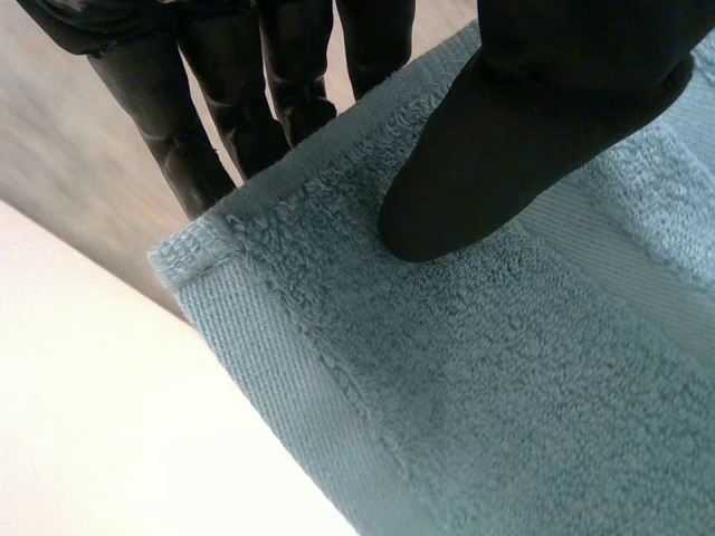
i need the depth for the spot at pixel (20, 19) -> ~478 mm
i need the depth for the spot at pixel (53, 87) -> ~505 mm
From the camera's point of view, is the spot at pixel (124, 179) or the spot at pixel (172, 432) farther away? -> the spot at pixel (124, 179)
